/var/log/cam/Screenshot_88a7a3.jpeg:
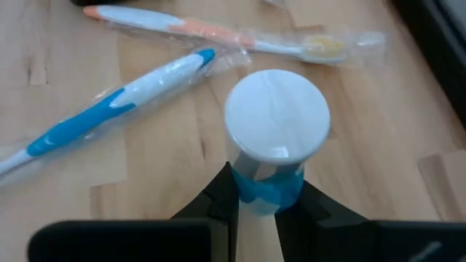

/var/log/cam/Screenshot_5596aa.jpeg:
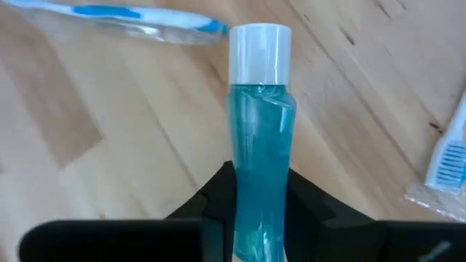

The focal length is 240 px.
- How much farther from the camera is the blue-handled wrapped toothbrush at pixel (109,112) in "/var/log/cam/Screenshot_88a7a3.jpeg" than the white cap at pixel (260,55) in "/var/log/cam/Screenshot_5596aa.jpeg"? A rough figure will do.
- 6 centimeters
